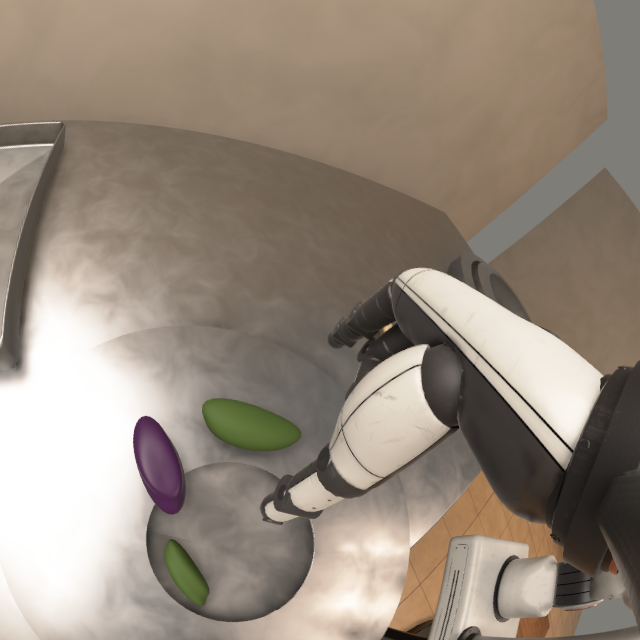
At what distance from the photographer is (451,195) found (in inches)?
65.11

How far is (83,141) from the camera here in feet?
1.386

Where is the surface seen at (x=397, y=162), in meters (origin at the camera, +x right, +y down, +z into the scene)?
(0.369, -0.750, 1.249)

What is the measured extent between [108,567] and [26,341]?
278 mm

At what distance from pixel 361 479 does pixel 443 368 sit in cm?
6.0

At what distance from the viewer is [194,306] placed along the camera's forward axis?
41.2 centimetres

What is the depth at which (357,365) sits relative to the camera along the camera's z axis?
1.750 ft

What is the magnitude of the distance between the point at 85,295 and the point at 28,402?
16.9cm

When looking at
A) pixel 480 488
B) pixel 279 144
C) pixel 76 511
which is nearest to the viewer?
pixel 76 511

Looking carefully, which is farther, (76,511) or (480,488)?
(480,488)

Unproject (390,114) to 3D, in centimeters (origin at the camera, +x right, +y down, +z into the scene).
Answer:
(28.2, -82.1, 97.1)

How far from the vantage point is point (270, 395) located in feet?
1.250

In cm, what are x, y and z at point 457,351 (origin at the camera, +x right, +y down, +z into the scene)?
(4.7, 1.1, 9.5)

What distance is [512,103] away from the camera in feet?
3.306

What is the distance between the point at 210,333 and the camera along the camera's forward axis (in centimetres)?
38.1

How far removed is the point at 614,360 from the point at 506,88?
346.7 centimetres

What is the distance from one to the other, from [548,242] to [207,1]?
412.8cm

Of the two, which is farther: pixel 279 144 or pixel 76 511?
pixel 279 144

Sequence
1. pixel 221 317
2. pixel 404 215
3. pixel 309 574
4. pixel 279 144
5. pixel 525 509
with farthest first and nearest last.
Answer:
pixel 404 215 → pixel 279 144 → pixel 221 317 → pixel 309 574 → pixel 525 509

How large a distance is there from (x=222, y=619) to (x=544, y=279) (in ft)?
13.936

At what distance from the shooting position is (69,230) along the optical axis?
0.338 metres

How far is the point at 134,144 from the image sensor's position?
0.502 meters

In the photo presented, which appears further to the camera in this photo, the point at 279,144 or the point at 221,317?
the point at 279,144
